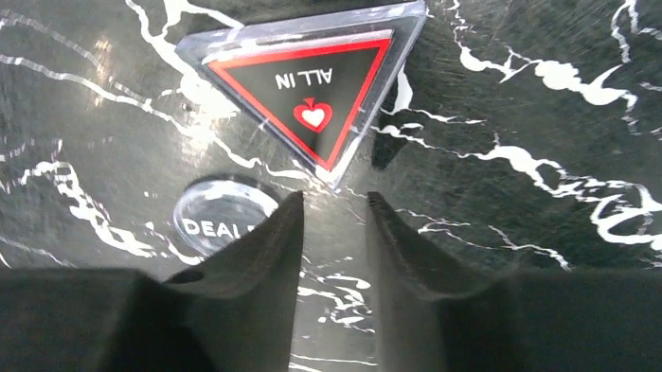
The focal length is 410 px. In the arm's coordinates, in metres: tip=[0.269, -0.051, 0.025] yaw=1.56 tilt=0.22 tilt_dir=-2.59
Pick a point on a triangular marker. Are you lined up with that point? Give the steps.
Triangular marker: pixel (306, 69)
Where the gripper would land: (321, 175)
Gap right in the picture ≈ -0.002 m
Gap up in the picture ≈ 0.051 m
Picture right, in the arm's axes = (cos(yaw), sin(yaw)) = (cos(1.56), sin(1.56)) = (0.011, 1.000)
Picture up, in the arm's axes = (-sin(yaw), cos(yaw)) = (-1.000, 0.011)
Move = gap right * picture right + gap up * picture up = -0.002 * (0.011, 1.000) + 0.051 * (-1.000, 0.011) = (-0.051, -0.001) m
Target = tip + move = (0.269, -0.051) + (-0.051, -0.001) = (0.218, -0.052) m
Distance to move = sqrt((-0.051)^2 + (-0.001)^2) = 0.051 m
Lined up (within 0.02 m)? 0.051 >= 0.02, so no
